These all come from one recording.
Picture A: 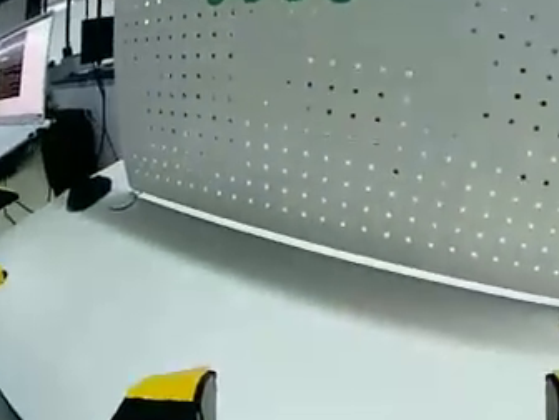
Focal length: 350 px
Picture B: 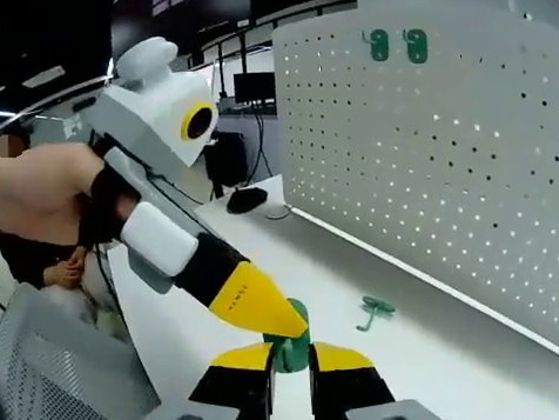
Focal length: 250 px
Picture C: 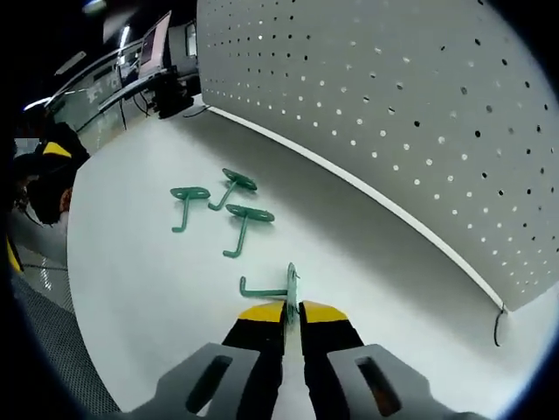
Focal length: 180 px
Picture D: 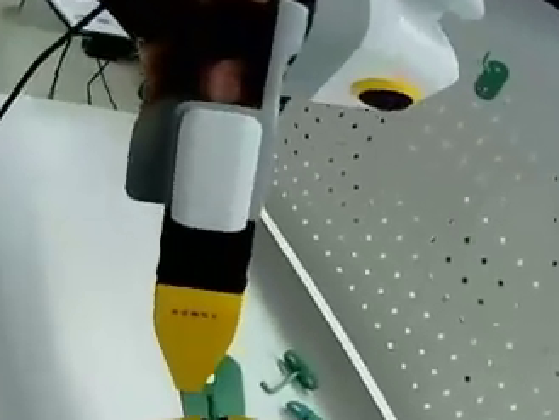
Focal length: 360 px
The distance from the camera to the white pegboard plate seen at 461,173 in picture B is 0.232 metres.
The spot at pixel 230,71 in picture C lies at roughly 0.226 metres from the camera.
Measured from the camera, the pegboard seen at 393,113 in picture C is 0.128 metres away.
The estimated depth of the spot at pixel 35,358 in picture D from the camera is 0.177 metres.
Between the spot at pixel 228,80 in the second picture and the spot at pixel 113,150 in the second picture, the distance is 5.453 metres.
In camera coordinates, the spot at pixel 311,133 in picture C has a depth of 0.209 metres.
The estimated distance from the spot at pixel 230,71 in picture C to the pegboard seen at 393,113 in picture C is 0.261 metres.
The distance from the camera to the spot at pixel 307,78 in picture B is 0.363 metres.
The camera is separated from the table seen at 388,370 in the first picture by 0.283 metres.
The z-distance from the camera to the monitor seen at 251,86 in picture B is 2.537 metres.
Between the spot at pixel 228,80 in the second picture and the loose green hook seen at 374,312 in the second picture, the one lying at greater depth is the spot at pixel 228,80 in the second picture.
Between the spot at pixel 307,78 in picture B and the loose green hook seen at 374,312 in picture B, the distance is 0.360 metres.
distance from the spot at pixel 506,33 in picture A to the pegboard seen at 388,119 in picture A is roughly 0.143 metres
